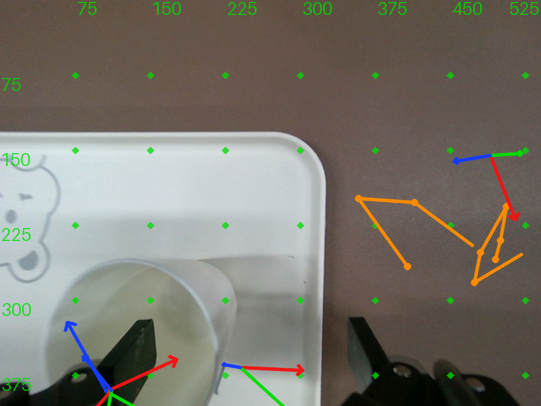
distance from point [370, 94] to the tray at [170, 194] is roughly 148 millimeters
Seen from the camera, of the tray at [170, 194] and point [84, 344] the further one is the tray at [170, 194].
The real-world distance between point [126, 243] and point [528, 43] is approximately 291 millimeters.
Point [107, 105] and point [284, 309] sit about 187 millimeters from each other.
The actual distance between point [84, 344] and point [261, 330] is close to 100 millimeters.
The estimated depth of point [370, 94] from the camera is 213 millimeters.
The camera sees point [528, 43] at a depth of 203 millimeters.
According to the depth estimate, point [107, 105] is 232 millimeters from the camera.
